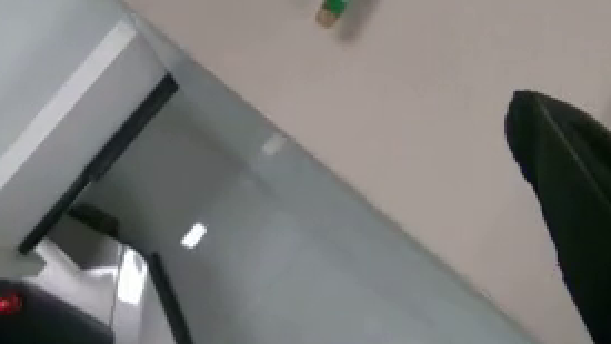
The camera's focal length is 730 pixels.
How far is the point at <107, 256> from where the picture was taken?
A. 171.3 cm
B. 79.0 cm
B.
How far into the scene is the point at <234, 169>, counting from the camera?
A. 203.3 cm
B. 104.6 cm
B.
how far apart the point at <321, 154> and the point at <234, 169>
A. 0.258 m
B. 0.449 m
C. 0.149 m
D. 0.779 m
D.
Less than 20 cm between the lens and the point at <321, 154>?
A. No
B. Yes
A.
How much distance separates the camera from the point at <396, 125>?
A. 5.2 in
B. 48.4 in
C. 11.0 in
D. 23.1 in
C.
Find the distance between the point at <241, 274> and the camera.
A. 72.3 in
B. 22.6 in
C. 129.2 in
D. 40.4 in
D.
